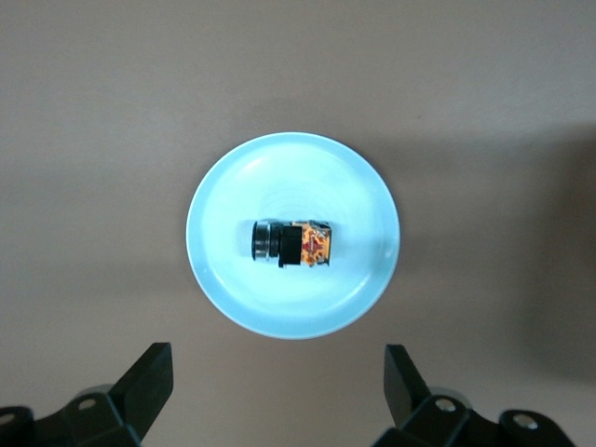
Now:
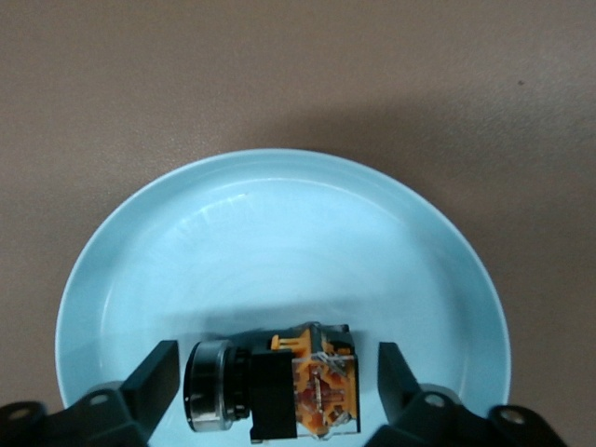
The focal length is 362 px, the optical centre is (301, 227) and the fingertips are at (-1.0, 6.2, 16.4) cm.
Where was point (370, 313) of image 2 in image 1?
[339, 216]
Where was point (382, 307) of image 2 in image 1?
[344, 214]
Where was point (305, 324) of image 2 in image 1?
[308, 220]
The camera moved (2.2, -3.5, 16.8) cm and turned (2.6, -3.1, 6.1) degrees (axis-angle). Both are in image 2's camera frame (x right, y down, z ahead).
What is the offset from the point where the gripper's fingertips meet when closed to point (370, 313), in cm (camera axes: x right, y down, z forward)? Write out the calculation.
Match in image 1: (339, 216)
Lens distortion: small
Without the rotation = (339, 216) rotated by (-2.6, 3.1, -6.1) degrees = (358, 227)
Shift in y = 227 − 313 = -86 px
Pixels from centre = 227 − 227 = 0 px
Depth = (focal length × move down − pixels from centre × move ahead) / shift = (362 × (-3.5) − 0 × 16.8) / (-86) = (-1267 − 0) / (-86) = -1267 / (-86) = 14.7 cm
Right of the camera = (x − centre x) × depth / focal length = (370 − 301) × 14.7 / 362 = 2.8 cm
Down from the camera = (y − centre y) × depth / focal length = (313 − 227) × 14.7 / 362 = 3.5 cm
From the fingertips = (right, down, depth) − fingertips = (2.8, 3.5, 14.7) − (-1.0, 6.2, 16.4) = (3.8, -2.7, -1.7) cm
Would closing now pinch that exact spot? no
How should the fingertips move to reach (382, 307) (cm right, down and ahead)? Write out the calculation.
Match in image 1: (344, 214)
Lens distortion: small
Without the rotation = (344, 214) rotated by (-2.6, 3.1, -6.1) degrees = (363, 225)
Shift in y = 225 − 307 = -82 px
Pixels from centre = 225 − 227 = -2 px
Depth = (focal length × move down − pixels from centre × move ahead) / shift = (362 × (-3.5) − (-2) × 16.8) / (-82) = (-1267 − (-33.6)) / (-82) = -1233.4 / (-82) = 15.0 cm
Right of the camera = (x − centre x) × depth / focal length = (382 − 301) × 15.0 / 362 = 3.4 cm
Down from the camera = (y − centre y) × depth / focal length = (307 − 227) × 15.0 / 362 = 3.3 cm
From the fingertips = (right, down, depth) − fingertips = (3.4, 3.3, 15.0) − (-1.0, 6.2, 16.4) = (4.4, -2.9, -1.4) cm
Would closing now pinch that exact spot? no
